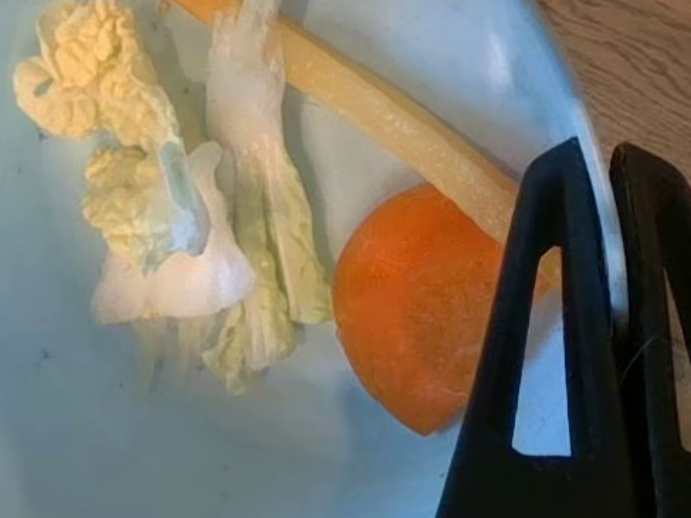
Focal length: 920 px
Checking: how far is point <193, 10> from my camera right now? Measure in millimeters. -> 153
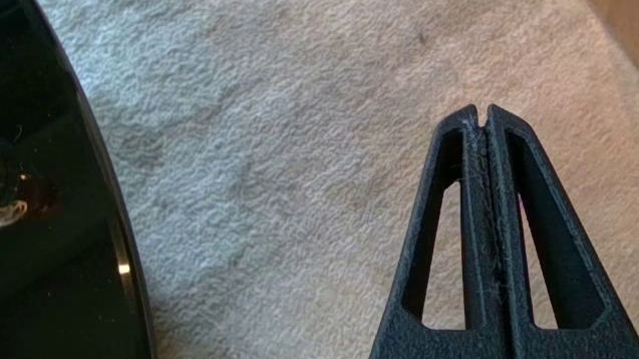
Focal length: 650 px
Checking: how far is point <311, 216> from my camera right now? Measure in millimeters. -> 724
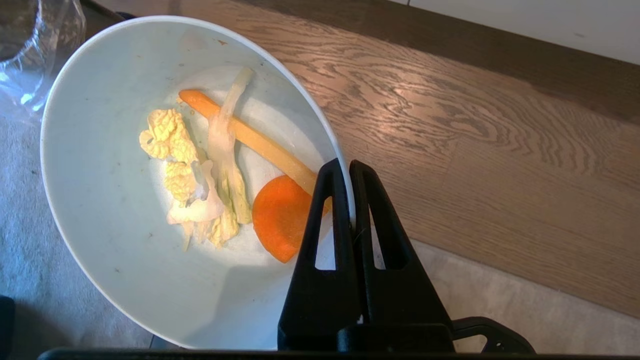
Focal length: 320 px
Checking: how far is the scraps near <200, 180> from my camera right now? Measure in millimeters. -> 151
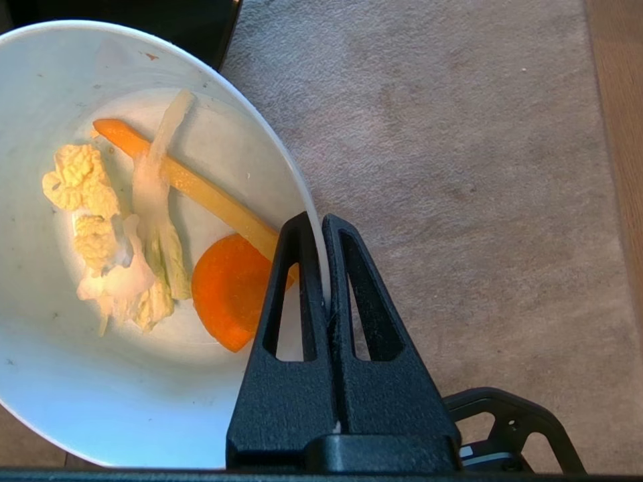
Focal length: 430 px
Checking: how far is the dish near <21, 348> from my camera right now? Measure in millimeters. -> 137
